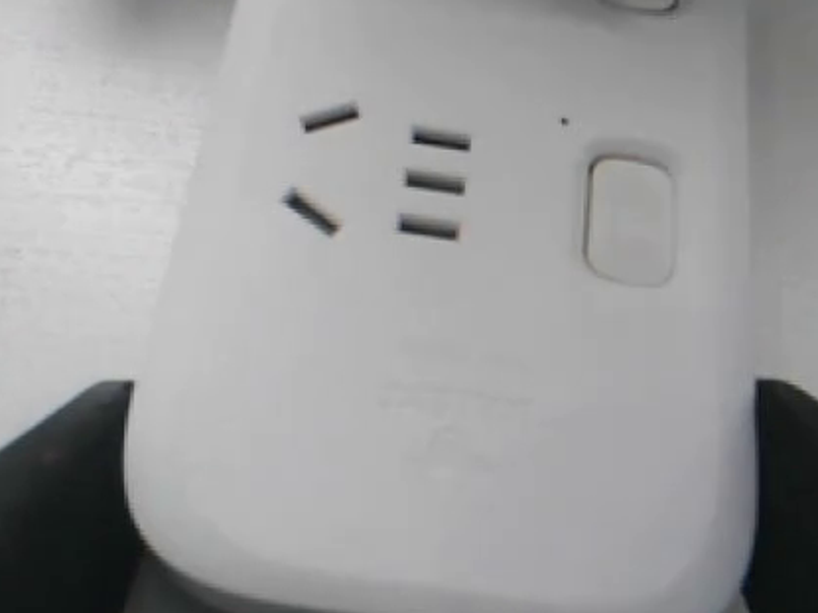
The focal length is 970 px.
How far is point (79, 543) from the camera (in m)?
0.103
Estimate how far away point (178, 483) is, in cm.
10.1
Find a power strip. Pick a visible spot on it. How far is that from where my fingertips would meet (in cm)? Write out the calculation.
Where the fingertips would meet: at (449, 490), depth ≈ 12.0 cm
Power strip: at (446, 393), depth ≈ 10.8 cm
Ahead = object depth - fingertip depth = 10.8 - 12.0 = -1.2 cm
Right of the fingertips ≈ -0.1 cm
Down from the fingertips ≈ -1.4 cm
Total distance = √(ahead² + right² + down²) = √((-1.2)² + (-0.1)² + (-1.4)²) = 1.8 cm
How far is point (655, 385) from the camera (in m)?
0.112
